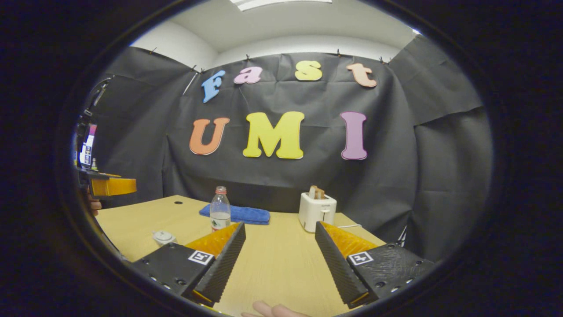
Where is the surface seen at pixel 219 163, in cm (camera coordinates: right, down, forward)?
(-37.7, -6.3, 86.6)

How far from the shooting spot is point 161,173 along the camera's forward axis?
87.5cm

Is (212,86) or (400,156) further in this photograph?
(212,86)

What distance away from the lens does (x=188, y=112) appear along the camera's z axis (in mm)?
964

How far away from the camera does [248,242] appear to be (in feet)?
1.43

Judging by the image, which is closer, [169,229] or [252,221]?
[169,229]

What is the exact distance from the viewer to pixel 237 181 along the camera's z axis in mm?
841

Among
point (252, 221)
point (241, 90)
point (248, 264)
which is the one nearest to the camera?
point (248, 264)

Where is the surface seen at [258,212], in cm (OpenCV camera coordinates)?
(-10.5, 23.7, 71.8)

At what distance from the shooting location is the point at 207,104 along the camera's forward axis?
0.93 metres

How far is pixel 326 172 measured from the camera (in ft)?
2.51

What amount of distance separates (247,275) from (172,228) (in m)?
0.38

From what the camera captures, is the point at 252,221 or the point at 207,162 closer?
the point at 252,221

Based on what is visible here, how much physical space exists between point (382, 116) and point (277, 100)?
0.68m

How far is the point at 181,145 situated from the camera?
0.92 metres

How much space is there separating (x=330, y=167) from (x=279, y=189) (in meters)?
0.31

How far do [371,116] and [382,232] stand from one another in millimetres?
819

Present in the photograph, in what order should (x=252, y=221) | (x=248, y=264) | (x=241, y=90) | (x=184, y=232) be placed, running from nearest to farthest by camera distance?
1. (x=248, y=264)
2. (x=184, y=232)
3. (x=252, y=221)
4. (x=241, y=90)

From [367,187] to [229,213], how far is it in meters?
0.73

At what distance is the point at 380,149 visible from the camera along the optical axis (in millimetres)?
687

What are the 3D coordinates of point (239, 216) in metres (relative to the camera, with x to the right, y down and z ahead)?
(-0.185, 0.233, 0.631)

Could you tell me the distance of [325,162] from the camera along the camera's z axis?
759mm

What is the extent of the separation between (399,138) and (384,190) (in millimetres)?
377
